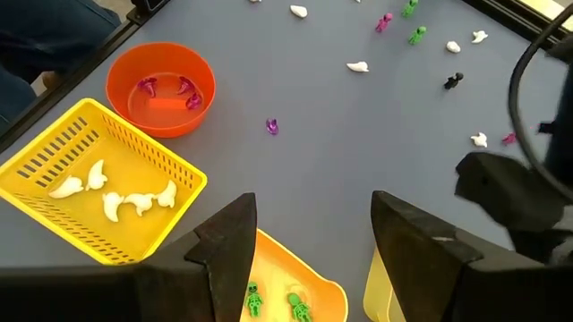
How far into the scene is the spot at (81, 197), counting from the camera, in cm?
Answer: 30.9 cm
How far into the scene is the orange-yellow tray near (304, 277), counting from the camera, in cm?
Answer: 32.0 cm
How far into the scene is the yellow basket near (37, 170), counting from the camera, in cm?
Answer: 28.1 cm
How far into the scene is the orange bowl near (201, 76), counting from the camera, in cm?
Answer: 36.7 cm
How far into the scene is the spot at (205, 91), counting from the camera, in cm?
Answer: 37.4 cm
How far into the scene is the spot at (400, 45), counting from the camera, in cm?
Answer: 51.3 cm
